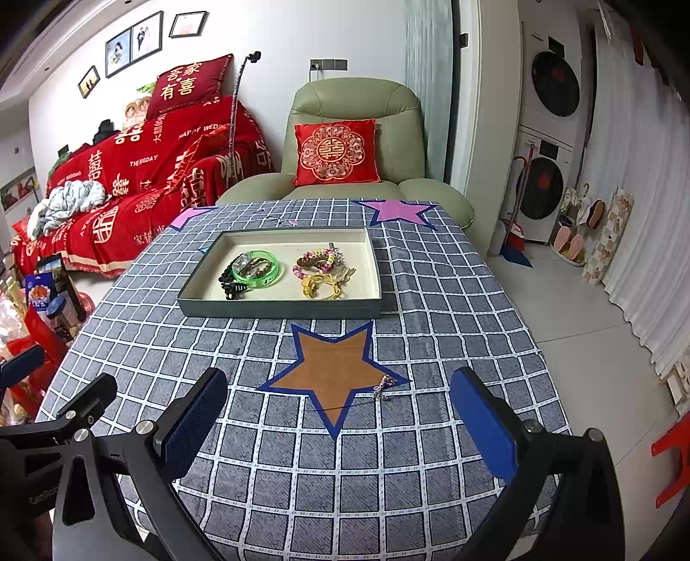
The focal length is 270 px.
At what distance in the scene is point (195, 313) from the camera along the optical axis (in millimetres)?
348

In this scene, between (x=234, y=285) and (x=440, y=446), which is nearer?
(x=440, y=446)

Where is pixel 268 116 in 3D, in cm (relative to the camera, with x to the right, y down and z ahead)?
(-48.9, -126.6, 152.9)

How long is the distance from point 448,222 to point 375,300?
0.400 meters

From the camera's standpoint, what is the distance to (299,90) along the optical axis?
1.219m

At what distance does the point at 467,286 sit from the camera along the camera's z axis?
40.7cm

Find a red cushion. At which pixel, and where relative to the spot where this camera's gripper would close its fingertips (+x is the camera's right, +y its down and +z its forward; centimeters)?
(337, 151), offset (-0.5, -70.9, 98.7)

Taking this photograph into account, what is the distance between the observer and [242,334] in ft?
1.083

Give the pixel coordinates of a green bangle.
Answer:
[258,269]

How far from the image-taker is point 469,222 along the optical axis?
0.823 m

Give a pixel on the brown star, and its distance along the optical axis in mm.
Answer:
(334, 370), 290 mm

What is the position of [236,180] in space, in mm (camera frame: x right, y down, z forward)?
(-485, -546, 1117)

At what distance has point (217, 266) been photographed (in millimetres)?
445

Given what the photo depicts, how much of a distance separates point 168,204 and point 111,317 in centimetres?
97.6

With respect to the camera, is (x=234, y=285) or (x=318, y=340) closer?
(x=318, y=340)

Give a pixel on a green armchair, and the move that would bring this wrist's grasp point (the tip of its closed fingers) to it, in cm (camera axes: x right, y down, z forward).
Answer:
(354, 112), offset (8.7, -101.4, 105.4)

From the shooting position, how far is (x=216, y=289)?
0.396 meters

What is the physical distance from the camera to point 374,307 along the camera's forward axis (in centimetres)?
33.9

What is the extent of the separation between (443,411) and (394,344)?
0.104m

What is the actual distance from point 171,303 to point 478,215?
1.467m

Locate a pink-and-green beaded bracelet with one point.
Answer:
(317, 261)

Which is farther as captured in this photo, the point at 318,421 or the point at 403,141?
the point at 403,141

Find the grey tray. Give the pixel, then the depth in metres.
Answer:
[276, 309], 0.338 metres
